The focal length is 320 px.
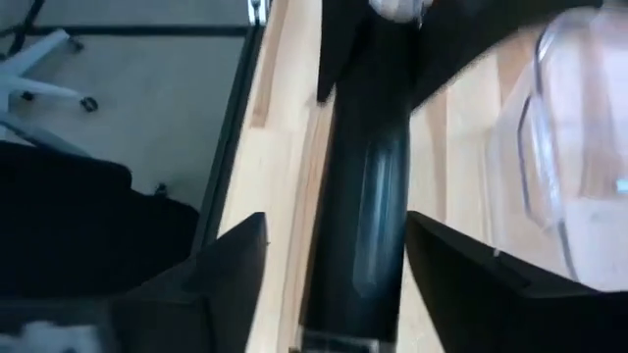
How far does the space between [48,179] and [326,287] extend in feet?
2.33

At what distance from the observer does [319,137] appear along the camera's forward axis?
0.970 feet

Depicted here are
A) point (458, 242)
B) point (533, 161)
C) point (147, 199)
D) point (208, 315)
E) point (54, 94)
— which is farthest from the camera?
point (54, 94)

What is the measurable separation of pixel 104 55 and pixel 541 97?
6.321 feet

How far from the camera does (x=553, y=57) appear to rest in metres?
0.29

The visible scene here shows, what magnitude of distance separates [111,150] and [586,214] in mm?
1610

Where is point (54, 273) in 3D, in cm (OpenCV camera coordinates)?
(-42.3, 15.8, 51.8)

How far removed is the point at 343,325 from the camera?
3.28 inches

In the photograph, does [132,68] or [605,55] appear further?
[132,68]

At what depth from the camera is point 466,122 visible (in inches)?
10.99

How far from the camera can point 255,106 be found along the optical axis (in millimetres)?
317

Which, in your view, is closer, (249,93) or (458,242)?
(458,242)

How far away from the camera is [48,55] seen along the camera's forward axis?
1.64m

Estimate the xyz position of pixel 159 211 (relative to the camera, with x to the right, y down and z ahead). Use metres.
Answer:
(-0.294, 0.067, 0.612)

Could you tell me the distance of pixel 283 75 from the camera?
325 mm

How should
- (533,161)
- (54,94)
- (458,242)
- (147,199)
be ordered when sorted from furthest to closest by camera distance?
(54,94), (147,199), (533,161), (458,242)

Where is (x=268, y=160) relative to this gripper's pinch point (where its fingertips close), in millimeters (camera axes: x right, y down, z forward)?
(-51, -33, 186)

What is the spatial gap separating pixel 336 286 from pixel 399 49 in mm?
75

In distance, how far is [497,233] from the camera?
24.5 cm

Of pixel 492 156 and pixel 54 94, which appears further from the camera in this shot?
pixel 54 94

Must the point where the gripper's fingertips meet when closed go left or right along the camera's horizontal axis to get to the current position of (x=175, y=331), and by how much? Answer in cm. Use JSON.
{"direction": "left", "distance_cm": 3.2}

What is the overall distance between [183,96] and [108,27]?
0.70 m

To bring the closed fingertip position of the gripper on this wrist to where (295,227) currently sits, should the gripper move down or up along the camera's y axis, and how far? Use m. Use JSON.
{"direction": "down", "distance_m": 0.025}

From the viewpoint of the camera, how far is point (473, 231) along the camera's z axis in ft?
0.81

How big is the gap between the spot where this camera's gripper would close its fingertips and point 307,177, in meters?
0.18

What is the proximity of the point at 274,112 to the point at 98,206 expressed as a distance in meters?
0.47

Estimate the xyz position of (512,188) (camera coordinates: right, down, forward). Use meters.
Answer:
(0.161, 0.010, 0.255)
